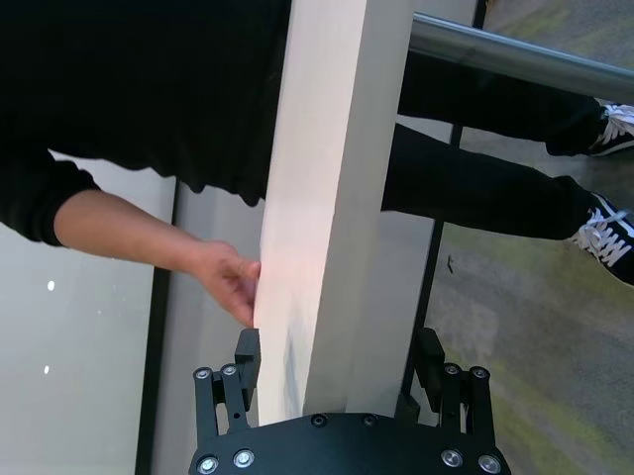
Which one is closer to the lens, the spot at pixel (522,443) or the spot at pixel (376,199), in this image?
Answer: The spot at pixel (376,199).
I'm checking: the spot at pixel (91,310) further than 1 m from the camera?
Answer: Yes.
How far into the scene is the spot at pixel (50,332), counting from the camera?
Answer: Around 1.29 m.
